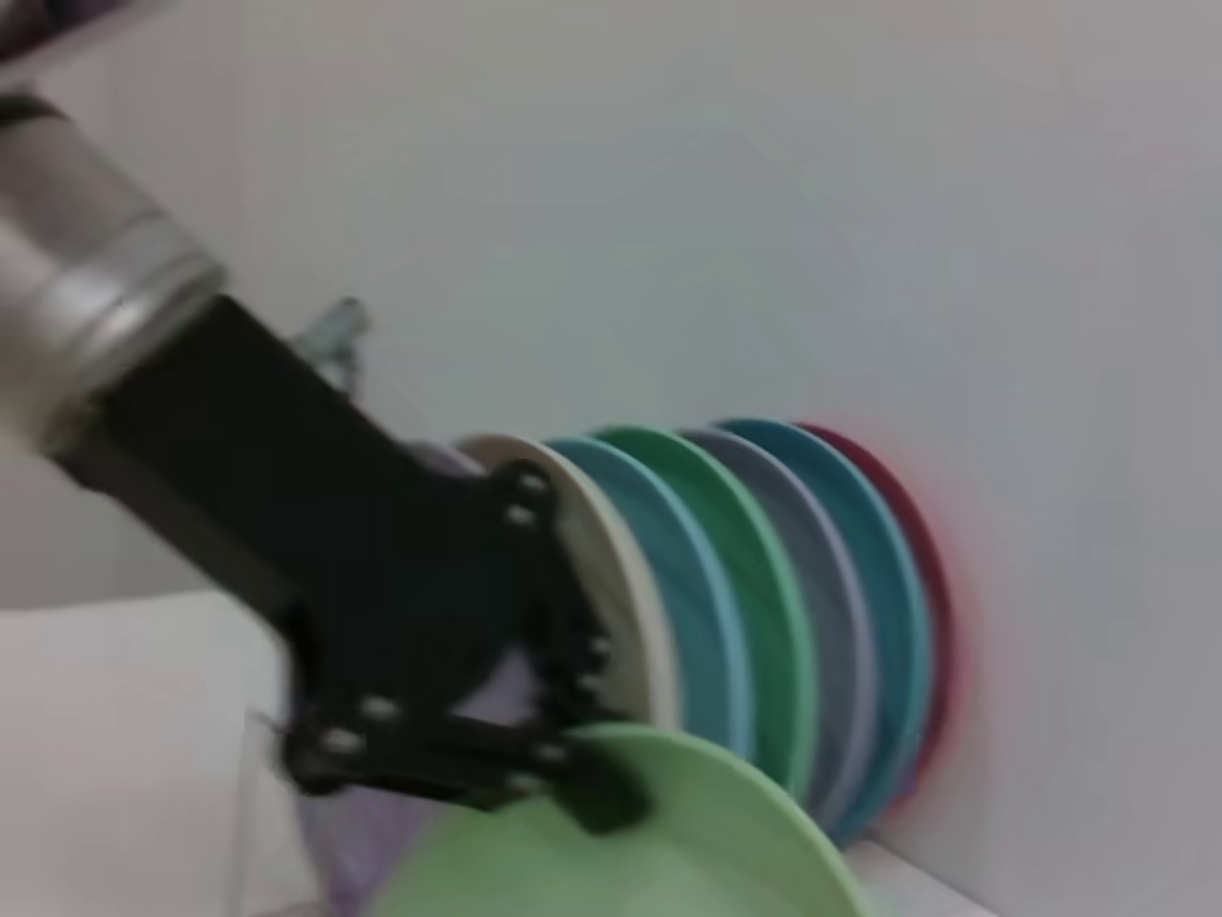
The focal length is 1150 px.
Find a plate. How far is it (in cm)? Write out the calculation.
Location: (697, 597)
Opposite edges: (608, 445), (752, 749)
Apparent span = √((752 − 608)² + (749 − 445)²) = 336 px
True span ≈ 12.7 cm
Distance from the camera = focal length × true span / apparent span = 1150 × 12.7 / 336 = 43.5 cm
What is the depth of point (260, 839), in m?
0.55
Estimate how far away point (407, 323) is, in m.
0.85
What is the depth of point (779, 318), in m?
0.59
